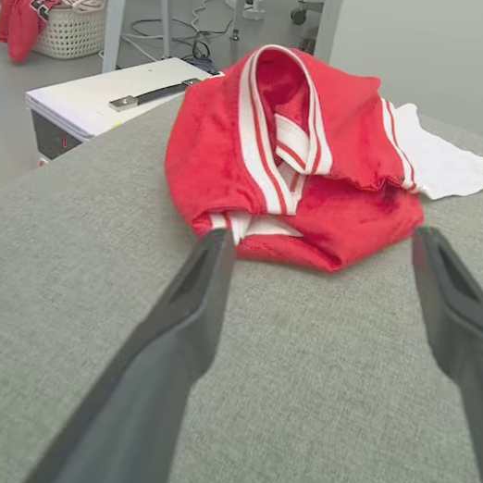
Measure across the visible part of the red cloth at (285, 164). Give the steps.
True size ~ 14.4 cm
Edge pixels: (241, 60), (331, 271)
Size in the image = sqrt((331 - 241)**2 + (271 - 60)**2) = 229 px
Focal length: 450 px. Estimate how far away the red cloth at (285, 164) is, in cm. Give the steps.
Distance from the camera = focal length * true size / size in the image = 450 * 14.4 / 229 = 28.3 cm
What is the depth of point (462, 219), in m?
0.316
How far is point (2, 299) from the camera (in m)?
0.222
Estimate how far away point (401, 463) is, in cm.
18.7
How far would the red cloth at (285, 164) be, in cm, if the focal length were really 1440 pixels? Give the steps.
Distance from the camera = focal length * true size / size in the image = 1440 * 14.4 / 229 = 90.6 cm
